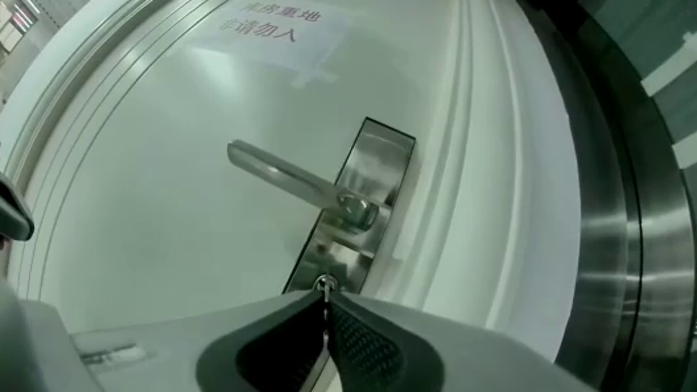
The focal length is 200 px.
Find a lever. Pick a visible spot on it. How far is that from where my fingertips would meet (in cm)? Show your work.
Where the fingertips would meet: at (313, 282), depth ≈ 10.7 cm
Lever: at (342, 202), depth ≈ 14.2 cm
Ahead = object depth − fingertip depth = 14.2 − 10.7 = 3.5 cm
Right of the fingertips ≈ 1.9 cm
Down from the fingertips ≈ -4.3 cm
Total distance = √(ahead² + right² + down²) = √(3.5² + 1.9² + (-4.3)²) = 5.9 cm
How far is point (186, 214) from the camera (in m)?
0.204
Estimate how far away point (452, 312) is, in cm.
13.9
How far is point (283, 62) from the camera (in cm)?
27.2
